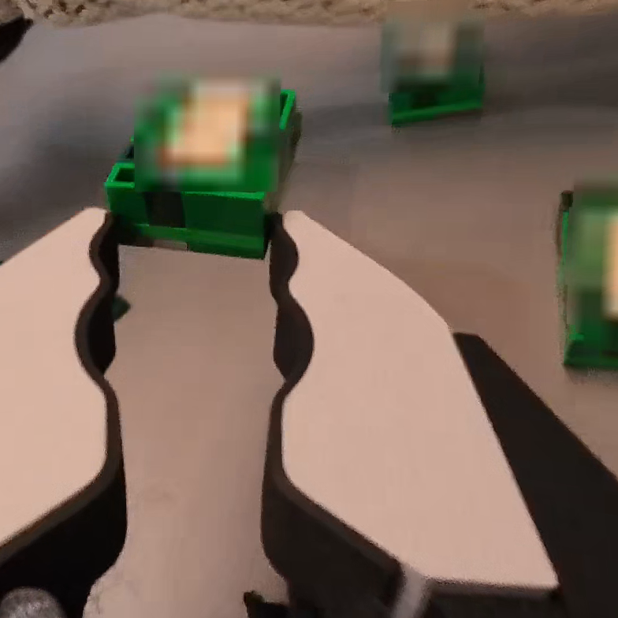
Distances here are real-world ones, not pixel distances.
| d(point (69, 213), point (202, 603)) | 16.5 cm. |
| point (69, 213) distance from viewpoint | 25.7 cm. |
| point (199, 351) camera range | 21.2 cm. |
| point (324, 143) vs point (473, 355) nearer | Point (473, 355). |
| point (202, 603) z-depth | 17.1 cm. |
| point (463, 486) depth | 7.8 cm. |
| Euclidean distance point (199, 351) to point (473, 355) | 13.0 cm. |
| point (324, 143) to point (463, 486) straight line | 19.7 cm. |
